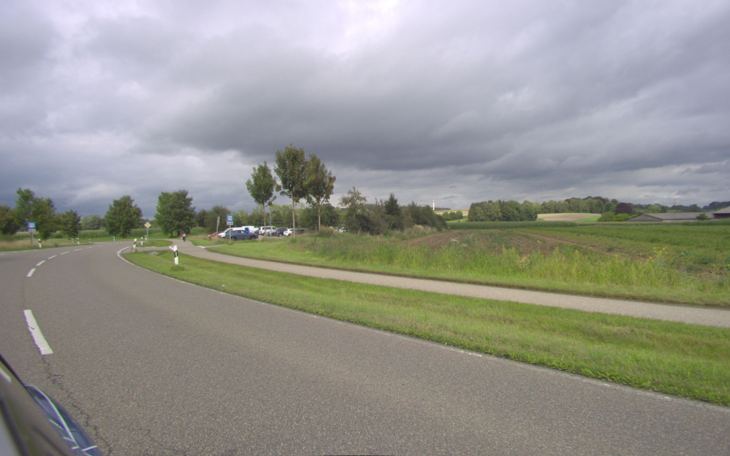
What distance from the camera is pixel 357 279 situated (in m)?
13.1

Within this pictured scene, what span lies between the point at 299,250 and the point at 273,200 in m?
11.7

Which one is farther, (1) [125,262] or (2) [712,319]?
(1) [125,262]

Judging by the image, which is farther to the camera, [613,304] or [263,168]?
[263,168]

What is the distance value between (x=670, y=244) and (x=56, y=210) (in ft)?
269

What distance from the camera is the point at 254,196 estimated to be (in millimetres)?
33774

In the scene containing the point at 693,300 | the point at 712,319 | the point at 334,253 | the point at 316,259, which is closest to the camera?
the point at 712,319

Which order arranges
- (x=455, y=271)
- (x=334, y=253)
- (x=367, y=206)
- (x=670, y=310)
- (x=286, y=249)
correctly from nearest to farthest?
(x=670, y=310) → (x=455, y=271) → (x=334, y=253) → (x=286, y=249) → (x=367, y=206)

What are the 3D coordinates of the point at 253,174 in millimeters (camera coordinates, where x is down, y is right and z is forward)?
(-4570, -9422, 33845)

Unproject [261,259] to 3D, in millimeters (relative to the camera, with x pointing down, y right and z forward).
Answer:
(1920, -5879, 22651)

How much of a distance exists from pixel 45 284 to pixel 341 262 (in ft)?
36.1

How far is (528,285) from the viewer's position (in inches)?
420

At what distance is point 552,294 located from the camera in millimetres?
9370

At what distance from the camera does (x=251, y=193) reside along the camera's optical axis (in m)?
33.6

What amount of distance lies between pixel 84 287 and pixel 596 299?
13.8 metres

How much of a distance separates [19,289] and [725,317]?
54.0ft

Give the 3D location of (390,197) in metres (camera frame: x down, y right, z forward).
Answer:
(-4.47, 4.88, 59.40)

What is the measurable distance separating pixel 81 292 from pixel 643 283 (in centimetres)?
1494

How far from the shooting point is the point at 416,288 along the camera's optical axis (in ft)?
34.4

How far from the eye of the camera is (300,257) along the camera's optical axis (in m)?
22.1

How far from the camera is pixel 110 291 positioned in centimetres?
1026

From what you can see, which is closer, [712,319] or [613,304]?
[712,319]

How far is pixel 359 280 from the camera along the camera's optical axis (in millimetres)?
12924
